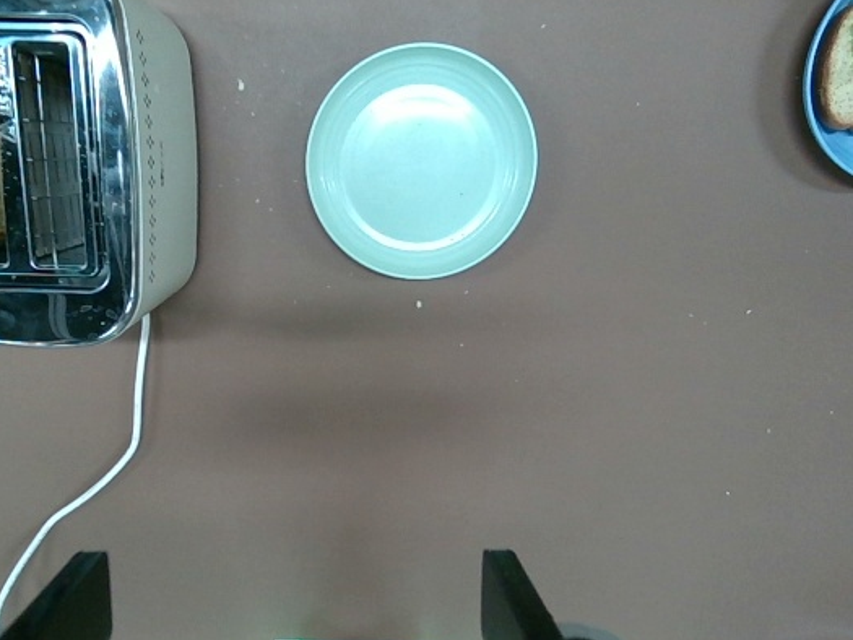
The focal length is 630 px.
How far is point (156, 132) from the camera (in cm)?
44.0
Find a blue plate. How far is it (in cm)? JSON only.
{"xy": [829, 140], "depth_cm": 54.2}
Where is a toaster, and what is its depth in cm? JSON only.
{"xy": [90, 73], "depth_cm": 38.1}
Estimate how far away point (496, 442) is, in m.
0.636
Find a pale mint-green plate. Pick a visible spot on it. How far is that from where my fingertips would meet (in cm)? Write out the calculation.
Where the fingertips would meet: pixel (299, 562), depth ≈ 16.4 cm
Pale mint-green plate: pixel (421, 164), depth ≈ 56.0 cm
Forward = object depth - fingertip depth = 56.0 - 16.4 = 39.6 cm
Right of the fingertips ≈ 8.4 cm
Down from the fingertips ≈ -20.5 cm
Total distance = √(forward² + right² + down²) = √(39.6² + 8.4² + (-20.5)²) = 45.4 cm
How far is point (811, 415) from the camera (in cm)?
62.3
